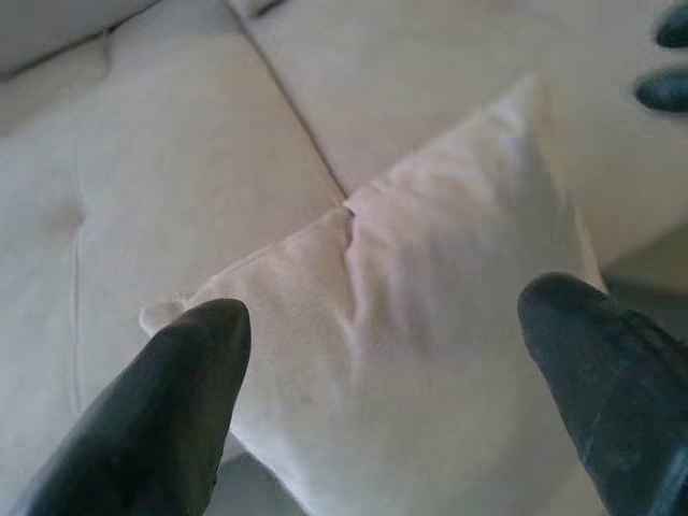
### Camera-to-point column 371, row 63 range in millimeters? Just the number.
513

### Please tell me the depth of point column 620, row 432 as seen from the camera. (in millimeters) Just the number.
67

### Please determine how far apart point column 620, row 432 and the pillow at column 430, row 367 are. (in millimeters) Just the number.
181

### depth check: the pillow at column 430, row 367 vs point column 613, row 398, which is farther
pillow at column 430, row 367

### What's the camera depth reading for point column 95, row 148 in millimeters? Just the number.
567

